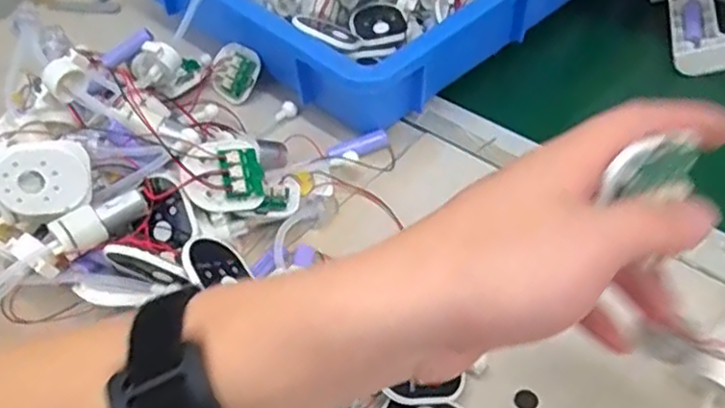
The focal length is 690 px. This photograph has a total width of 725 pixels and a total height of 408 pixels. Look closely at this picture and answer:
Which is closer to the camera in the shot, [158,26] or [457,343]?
[457,343]

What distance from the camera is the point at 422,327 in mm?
207

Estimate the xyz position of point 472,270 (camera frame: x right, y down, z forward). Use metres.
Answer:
(0.033, 0.020, 0.204)

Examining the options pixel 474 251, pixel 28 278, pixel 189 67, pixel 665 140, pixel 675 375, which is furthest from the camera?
pixel 189 67

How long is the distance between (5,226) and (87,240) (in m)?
0.061

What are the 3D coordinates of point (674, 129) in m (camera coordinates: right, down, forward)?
(0.112, -0.027, 0.247)

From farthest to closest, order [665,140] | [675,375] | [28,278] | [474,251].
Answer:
1. [28,278]
2. [675,375]
3. [665,140]
4. [474,251]

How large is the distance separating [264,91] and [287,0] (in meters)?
0.104

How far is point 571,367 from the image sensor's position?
403 millimetres

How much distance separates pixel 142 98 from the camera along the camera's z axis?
0.516 meters

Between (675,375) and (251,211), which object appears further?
(251,211)

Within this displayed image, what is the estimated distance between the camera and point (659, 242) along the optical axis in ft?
0.733

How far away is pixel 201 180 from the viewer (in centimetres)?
45.9

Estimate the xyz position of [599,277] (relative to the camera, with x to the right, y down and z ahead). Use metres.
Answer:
(0.073, 0.023, 0.211)

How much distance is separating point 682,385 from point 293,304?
0.271m

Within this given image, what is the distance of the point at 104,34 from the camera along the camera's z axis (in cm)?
78.6

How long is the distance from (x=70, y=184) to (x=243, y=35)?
0.302 metres

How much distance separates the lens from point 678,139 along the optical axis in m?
0.245

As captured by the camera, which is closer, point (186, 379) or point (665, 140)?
point (186, 379)

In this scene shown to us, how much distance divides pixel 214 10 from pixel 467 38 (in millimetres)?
262

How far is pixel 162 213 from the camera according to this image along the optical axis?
0.465m

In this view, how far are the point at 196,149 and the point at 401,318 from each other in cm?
29.9

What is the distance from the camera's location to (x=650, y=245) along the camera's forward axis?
0.722 ft
